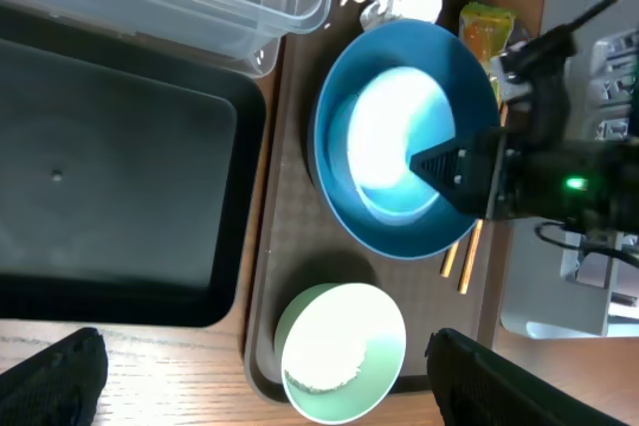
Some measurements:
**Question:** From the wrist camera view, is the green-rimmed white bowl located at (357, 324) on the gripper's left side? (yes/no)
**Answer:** no

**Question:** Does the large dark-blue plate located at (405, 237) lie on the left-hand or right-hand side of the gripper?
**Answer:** right

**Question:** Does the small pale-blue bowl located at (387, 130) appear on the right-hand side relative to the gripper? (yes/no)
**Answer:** yes

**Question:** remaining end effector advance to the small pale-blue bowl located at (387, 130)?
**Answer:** approx. 28.3 cm

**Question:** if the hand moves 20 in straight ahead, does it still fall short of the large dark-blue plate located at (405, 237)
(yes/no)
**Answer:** no

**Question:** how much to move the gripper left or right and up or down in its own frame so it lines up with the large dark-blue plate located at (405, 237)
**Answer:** 13.0 cm right, then 10.5 cm down

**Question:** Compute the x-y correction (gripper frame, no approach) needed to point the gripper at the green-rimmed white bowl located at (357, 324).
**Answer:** 8.5 cm right, then 17.5 cm down

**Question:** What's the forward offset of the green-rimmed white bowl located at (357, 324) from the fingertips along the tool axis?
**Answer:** approx. 20.1 cm

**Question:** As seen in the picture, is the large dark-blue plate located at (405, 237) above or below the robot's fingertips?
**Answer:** above

